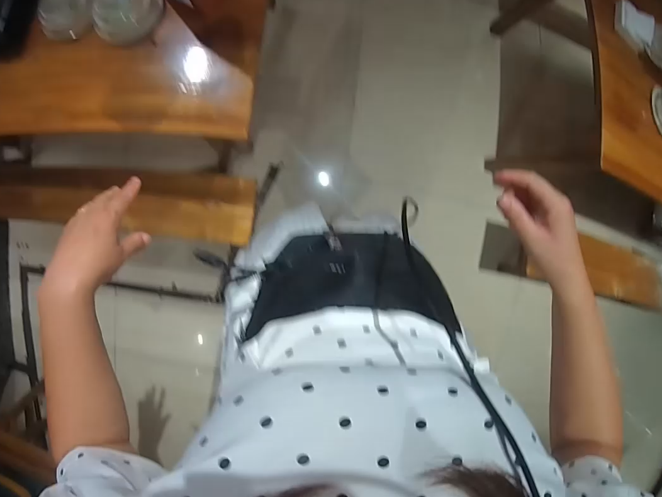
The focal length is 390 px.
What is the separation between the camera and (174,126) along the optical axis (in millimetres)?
602

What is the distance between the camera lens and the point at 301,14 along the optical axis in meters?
1.285

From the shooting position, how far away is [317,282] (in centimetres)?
38.0

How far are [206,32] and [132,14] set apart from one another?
14.0 centimetres

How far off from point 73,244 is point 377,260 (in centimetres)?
29.8

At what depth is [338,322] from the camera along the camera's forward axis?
0.350 m

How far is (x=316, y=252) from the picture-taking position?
1.327 feet

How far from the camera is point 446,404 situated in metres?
0.218

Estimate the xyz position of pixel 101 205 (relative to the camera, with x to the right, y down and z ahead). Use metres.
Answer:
(-0.240, -0.051, 0.358)

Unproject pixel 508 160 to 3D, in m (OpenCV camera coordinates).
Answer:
(0.716, -0.353, 1.398)

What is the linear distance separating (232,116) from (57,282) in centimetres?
40.9

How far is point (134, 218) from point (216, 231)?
220mm

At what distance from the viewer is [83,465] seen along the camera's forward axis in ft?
0.786

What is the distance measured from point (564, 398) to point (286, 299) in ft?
1.053

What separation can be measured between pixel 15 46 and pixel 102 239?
22.95 inches

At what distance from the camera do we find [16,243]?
1286 mm

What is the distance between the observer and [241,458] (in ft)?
0.622

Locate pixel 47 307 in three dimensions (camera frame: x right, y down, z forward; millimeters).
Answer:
(-261, 51, 287)
